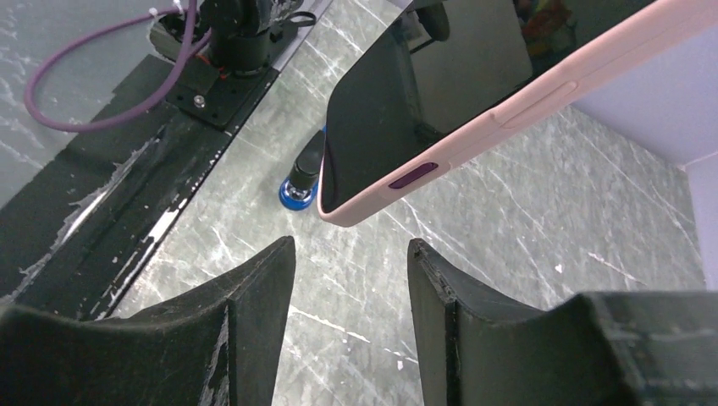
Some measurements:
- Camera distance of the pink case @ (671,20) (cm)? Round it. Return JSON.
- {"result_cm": 6}
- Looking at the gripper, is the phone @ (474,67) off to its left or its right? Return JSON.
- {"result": "right"}
